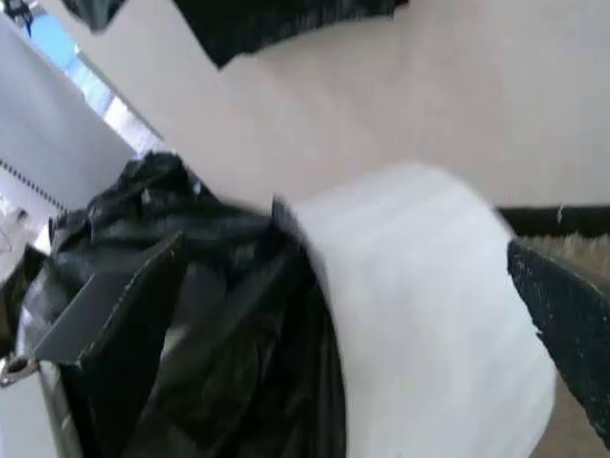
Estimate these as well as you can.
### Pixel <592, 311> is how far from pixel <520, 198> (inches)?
roughly 21.4 in

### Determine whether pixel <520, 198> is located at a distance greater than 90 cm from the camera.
no

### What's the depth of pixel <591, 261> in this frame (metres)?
roughly 0.526 m

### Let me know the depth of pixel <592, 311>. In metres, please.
roughly 0.085 m

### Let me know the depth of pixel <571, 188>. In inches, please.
roughly 19.9 in

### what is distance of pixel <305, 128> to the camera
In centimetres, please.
roughly 64.8 cm

